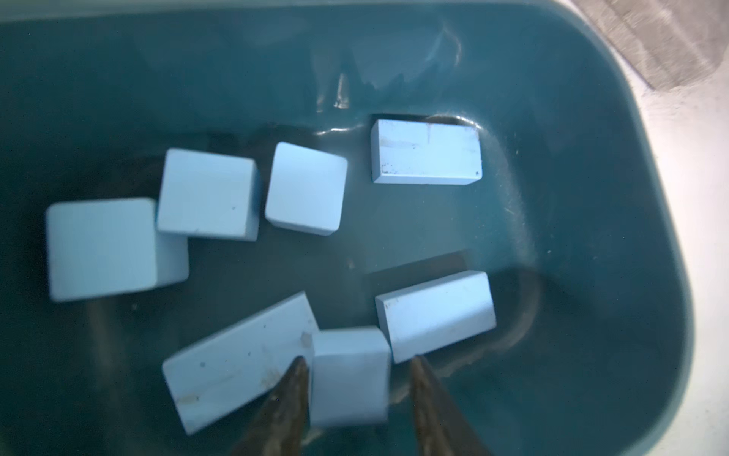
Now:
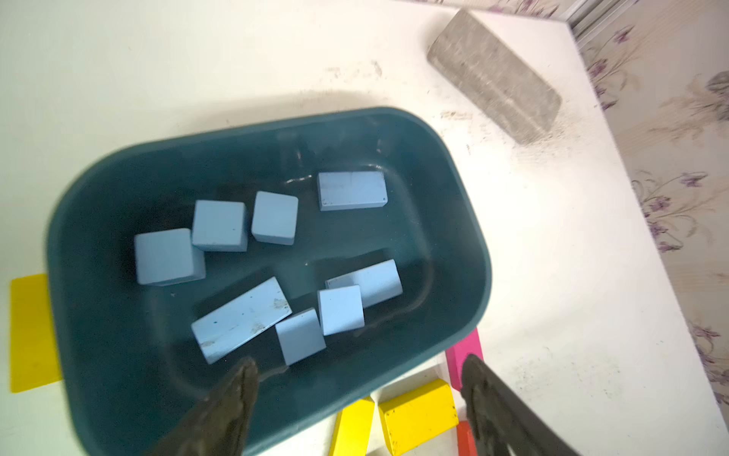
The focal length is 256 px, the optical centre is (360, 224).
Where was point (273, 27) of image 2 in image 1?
out of view
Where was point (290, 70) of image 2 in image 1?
out of view
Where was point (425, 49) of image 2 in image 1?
out of view
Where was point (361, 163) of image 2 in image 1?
[441, 111]
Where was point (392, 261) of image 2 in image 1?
[483, 275]
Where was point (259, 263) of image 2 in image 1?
[275, 263]
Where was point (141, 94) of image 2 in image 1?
out of view
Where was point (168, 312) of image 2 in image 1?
[124, 338]
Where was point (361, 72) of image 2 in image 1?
out of view
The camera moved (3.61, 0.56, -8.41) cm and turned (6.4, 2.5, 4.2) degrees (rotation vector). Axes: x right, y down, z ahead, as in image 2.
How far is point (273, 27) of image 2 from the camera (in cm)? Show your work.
Same point in image 1: out of view, so can't triangulate
Depth ~ 26.1 cm
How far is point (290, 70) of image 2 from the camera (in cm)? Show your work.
Same point in image 1: out of view, so can't triangulate
Depth ~ 25.5 cm
